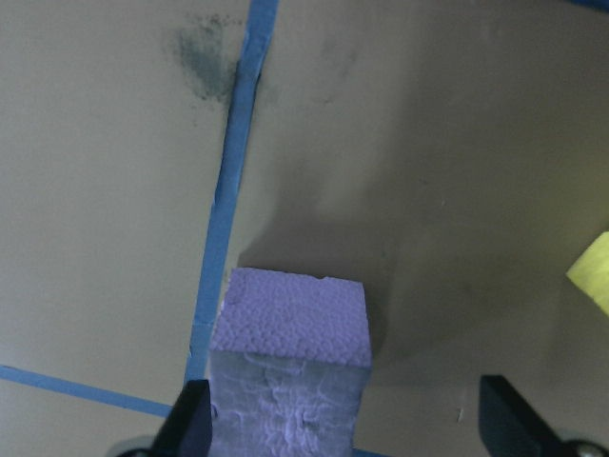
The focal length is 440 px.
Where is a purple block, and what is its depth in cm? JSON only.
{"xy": [280, 314], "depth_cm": 17.1}
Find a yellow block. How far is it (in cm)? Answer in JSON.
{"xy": [588, 273], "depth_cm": 18.2}
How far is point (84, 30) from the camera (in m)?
0.167
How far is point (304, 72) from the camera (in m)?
0.168
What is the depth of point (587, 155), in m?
0.173
